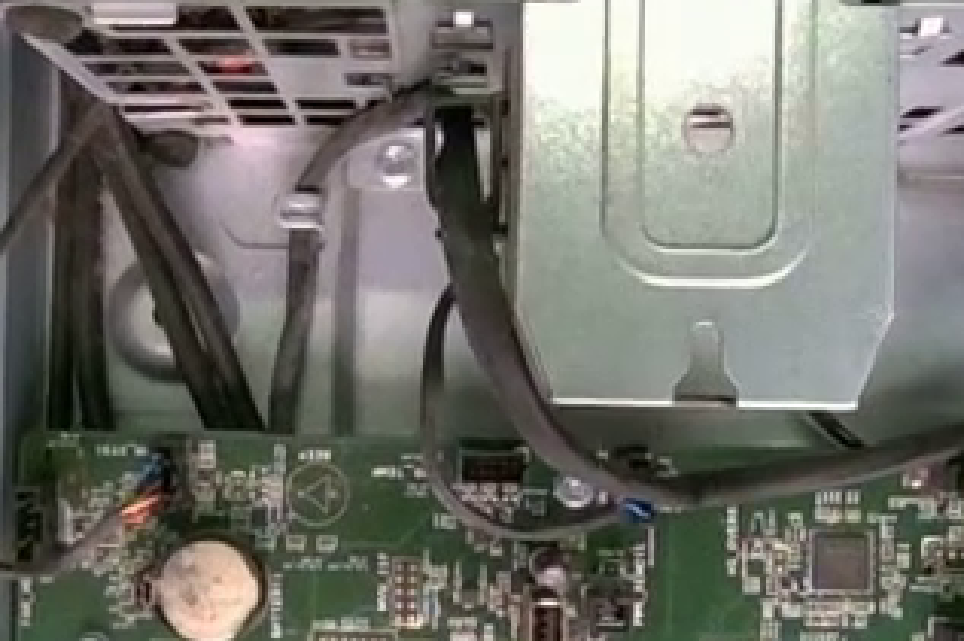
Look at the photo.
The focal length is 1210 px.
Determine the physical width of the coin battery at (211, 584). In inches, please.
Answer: 0.8 in
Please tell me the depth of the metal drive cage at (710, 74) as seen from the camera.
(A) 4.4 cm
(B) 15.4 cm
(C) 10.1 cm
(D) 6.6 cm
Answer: (B)
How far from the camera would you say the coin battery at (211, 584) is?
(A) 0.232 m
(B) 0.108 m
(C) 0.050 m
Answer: (A)
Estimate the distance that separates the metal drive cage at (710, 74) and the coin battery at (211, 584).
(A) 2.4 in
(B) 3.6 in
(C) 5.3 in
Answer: (C)
